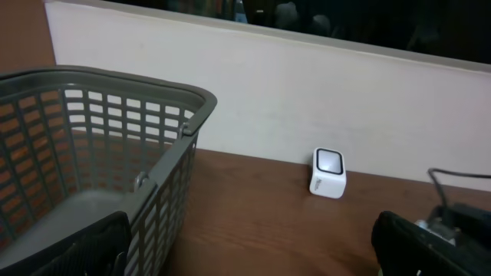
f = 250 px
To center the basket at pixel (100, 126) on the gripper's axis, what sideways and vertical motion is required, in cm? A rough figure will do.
The gripper should go 27 cm left and 11 cm down.
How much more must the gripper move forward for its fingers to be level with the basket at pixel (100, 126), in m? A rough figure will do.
About 0.34 m.
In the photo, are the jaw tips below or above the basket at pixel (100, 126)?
In the photo, the jaw tips are below the basket at pixel (100, 126).
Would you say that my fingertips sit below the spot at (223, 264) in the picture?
No.
